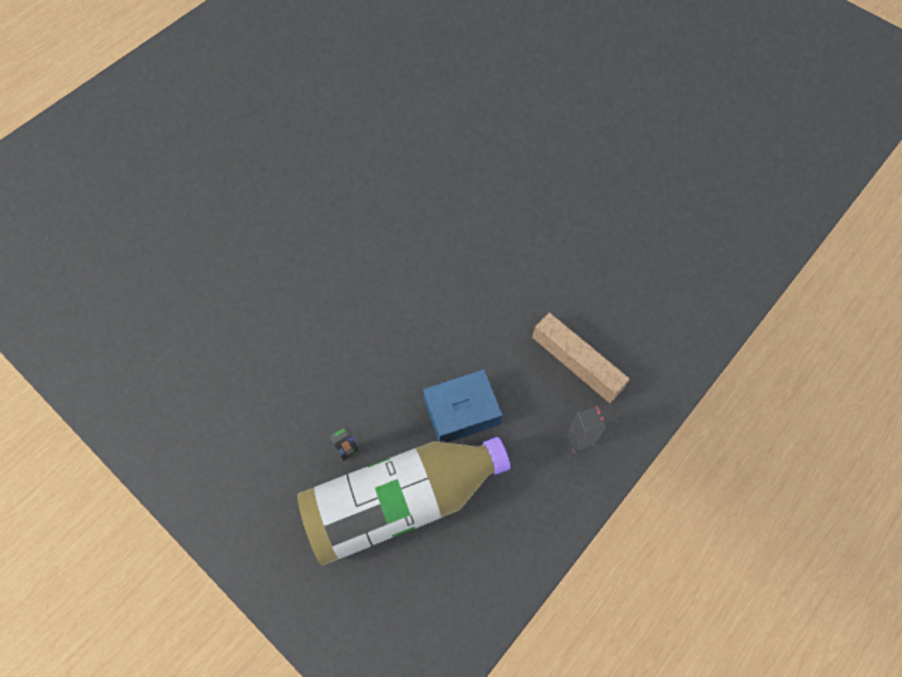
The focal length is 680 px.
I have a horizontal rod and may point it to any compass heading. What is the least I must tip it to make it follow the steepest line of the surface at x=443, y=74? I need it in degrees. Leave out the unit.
0
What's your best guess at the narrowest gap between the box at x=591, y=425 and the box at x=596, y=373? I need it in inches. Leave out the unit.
1.4
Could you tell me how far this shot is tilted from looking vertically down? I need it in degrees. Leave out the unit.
25
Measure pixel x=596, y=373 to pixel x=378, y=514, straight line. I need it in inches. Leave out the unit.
9.5
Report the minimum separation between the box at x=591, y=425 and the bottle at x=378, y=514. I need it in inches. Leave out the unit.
2.7
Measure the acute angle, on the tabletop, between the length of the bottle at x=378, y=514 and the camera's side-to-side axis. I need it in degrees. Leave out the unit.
22
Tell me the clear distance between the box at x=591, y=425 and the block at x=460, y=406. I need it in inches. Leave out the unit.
2.5
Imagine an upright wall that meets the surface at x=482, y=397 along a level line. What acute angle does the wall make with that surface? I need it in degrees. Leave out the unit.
90
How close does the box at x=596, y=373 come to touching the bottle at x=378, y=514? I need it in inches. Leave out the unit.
4.3
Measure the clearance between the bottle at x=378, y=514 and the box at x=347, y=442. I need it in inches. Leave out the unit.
0.9
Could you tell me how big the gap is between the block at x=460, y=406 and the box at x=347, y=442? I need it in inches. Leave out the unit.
2.9
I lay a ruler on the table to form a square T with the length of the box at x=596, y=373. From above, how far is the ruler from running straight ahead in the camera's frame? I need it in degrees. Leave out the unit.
44
